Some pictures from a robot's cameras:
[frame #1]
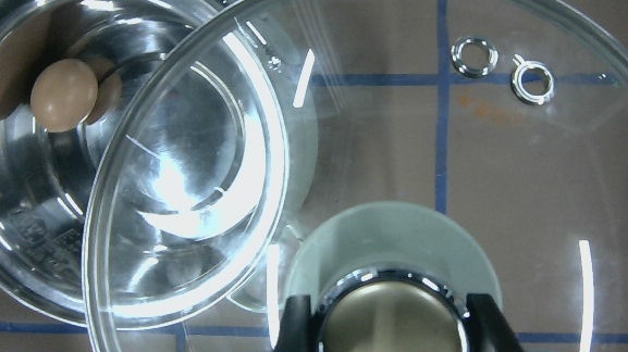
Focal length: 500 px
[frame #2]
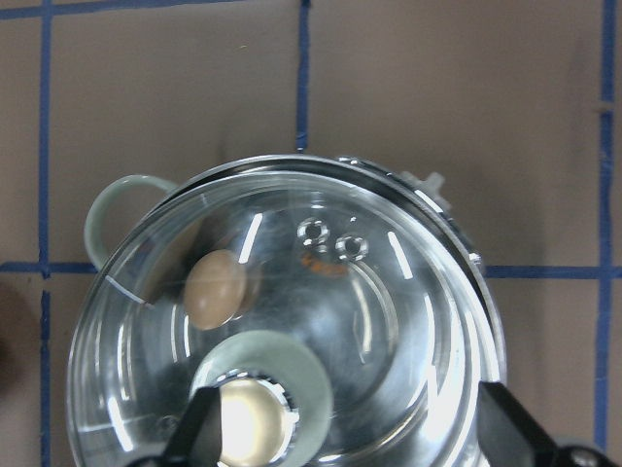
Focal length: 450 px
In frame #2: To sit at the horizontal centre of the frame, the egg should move right.
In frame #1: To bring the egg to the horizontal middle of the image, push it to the right.
